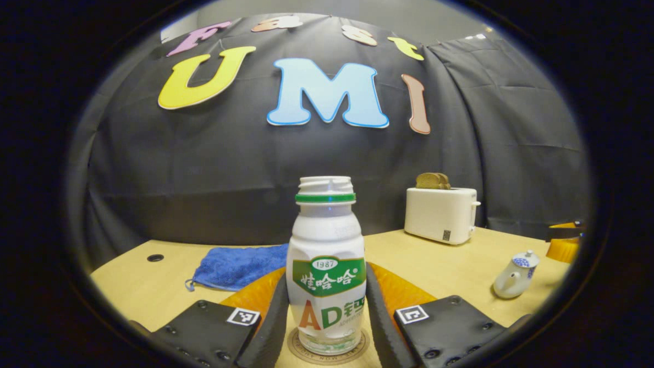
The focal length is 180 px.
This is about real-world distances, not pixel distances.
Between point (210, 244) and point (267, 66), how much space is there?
0.651 m

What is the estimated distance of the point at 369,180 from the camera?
507 mm

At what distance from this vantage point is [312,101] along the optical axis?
46.0 cm

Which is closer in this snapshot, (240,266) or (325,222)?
(325,222)

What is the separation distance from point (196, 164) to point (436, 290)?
0.631 metres

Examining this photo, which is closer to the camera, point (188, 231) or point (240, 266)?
point (240, 266)

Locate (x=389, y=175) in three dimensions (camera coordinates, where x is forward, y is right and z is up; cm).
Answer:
(52.5, 19.4, 3.0)

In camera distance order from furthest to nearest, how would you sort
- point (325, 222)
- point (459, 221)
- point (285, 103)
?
1. point (285, 103)
2. point (459, 221)
3. point (325, 222)

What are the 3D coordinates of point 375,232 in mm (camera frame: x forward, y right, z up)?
(524, 157, -176)

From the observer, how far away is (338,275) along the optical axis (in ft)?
0.292

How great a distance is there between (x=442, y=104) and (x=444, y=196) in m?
0.563

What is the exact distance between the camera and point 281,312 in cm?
7.6

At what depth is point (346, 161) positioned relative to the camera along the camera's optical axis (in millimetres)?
489

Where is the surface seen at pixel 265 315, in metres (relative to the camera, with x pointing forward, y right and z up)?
(0.063, -0.032, -0.078)

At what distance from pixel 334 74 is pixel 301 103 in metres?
0.180

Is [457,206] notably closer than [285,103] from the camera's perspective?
Yes

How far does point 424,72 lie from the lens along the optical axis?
0.598m

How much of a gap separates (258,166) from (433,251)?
51.3 cm

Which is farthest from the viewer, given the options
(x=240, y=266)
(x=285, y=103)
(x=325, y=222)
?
(x=285, y=103)

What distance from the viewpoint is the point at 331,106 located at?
47.5 cm

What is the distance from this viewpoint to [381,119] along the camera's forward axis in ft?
1.691

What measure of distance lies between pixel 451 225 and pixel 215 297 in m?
0.540

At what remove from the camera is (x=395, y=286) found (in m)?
0.090
